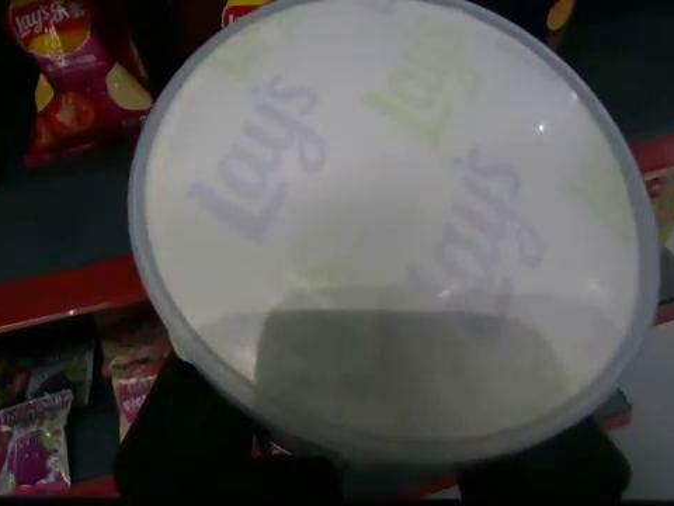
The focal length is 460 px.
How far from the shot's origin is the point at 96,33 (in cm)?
46.2

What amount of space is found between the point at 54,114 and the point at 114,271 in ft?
0.74

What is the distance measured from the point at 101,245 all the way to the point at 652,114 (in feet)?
1.97

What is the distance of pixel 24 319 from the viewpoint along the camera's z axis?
36.5cm

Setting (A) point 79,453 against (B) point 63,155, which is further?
(A) point 79,453

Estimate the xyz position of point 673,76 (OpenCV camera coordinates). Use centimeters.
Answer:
(41.8, -22.0, 59.3)

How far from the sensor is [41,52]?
458 millimetres

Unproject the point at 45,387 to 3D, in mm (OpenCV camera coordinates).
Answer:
(-501, 231, 746)

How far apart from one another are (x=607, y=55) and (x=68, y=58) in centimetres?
66.2

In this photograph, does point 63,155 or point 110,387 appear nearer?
point 63,155

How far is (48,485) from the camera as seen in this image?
24.80 inches

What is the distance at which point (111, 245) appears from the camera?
41.0 cm

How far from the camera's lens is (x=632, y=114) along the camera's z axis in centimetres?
52.7

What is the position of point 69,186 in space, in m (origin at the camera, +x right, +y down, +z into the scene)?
(-0.285, -0.071, 0.468)

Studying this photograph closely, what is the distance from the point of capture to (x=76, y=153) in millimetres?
498

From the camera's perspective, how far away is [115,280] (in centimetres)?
38.7

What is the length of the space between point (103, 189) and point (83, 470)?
1.555ft

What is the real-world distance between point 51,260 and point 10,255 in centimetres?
4.5

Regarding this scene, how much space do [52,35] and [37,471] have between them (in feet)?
1.99

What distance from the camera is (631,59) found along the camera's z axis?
2.031 feet

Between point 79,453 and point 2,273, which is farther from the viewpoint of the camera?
point 79,453
